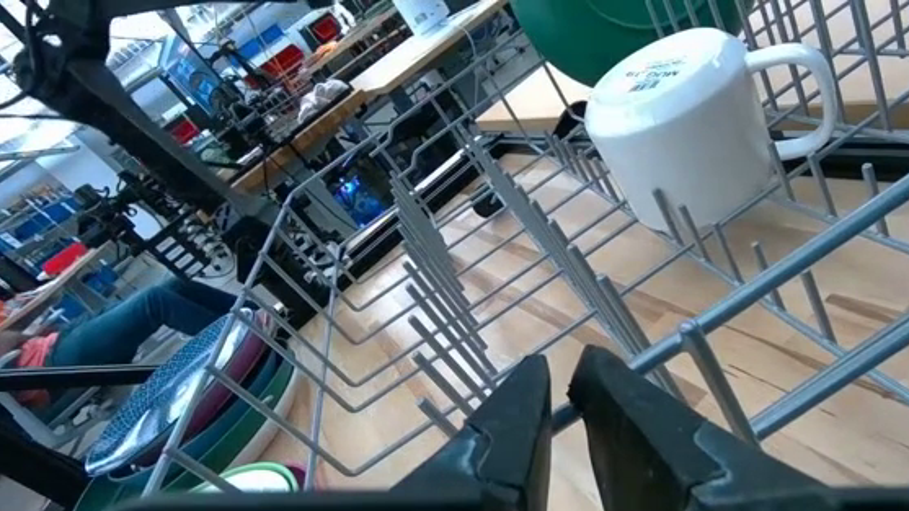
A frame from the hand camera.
Seen from the wrist camera, the white mug located at (673, 116) is offset from the fingertips by seventy-three millimetres right.
The axial distance from the jaws to the white mug located at (673, 116) is two hundred nine millimetres.
To line the gripper up with the white mug located at (673, 116) in its own frame, it must move forty-five millimetres up.
